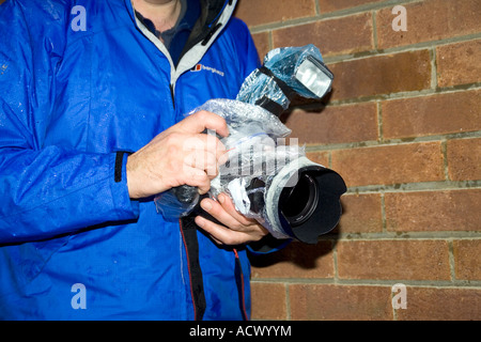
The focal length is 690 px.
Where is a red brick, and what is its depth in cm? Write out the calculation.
Position in the image: (393, 260)
Edge pixels: (337, 259), (448, 261)
Apparent size = √((448 − 337)² + (261 − 259)²) = 111 px
True size ≈ 20.3 cm
Distance = focal length × true size / apparent size = 690 × 20.3 / 111 = 126.2 cm
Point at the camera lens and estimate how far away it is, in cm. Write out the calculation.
Position in the image: (300, 200)
Edge pixels: (291, 226), (309, 175)
Apparent size = √((309 − 291)² + (226 − 175)²) = 54 px
True size ≈ 8.2 cm
Distance = focal length × true size / apparent size = 690 × 8.2 / 54 = 104.8 cm
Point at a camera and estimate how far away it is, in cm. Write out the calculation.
Position in the image: (268, 152)
Edge pixels: (270, 233), (285, 47)
Apparent size = √((285 − 270)² + (233 − 47)²) = 187 px
True size ≈ 28.5 cm
Distance = focal length × true size / apparent size = 690 × 28.5 / 187 = 105.2 cm
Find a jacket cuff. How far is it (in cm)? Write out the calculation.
Position in the image: (122, 188)
Edge pixels: (117, 152), (127, 218)
Apparent size = √((127 − 117)² + (218 − 152)²) = 67 px
True size ≈ 9.9 cm
Distance = focal length × true size / apparent size = 690 × 9.9 / 67 = 102.0 cm
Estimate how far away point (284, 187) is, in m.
0.980
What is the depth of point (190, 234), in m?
1.132
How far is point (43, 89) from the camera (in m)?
1.073
